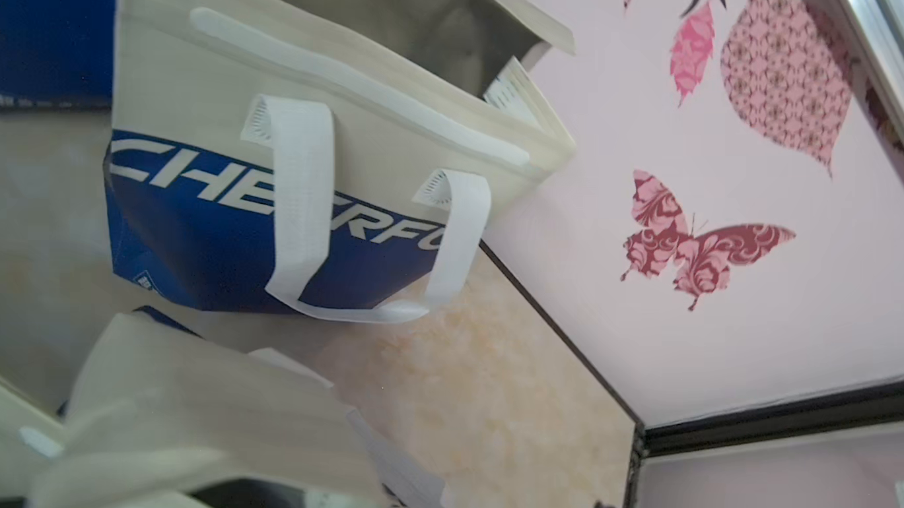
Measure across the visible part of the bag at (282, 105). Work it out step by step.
Physical size ≈ 19.8 cm
Edges: (115, 95), (561, 124)
Size in the image = sqrt((561 - 115)^2 + (124 - 95)^2) = 447 px
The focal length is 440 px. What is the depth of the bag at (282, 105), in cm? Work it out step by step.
Distance = focal length * physical size / size in the image = 440 * 19.8 / 447 = 19.5 cm
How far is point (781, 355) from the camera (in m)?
0.561
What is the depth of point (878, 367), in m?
0.524
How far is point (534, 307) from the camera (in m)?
0.637
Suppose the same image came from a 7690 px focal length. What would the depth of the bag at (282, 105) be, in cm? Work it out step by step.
Distance = focal length * physical size / size in the image = 7690 * 19.8 / 447 = 340.6 cm
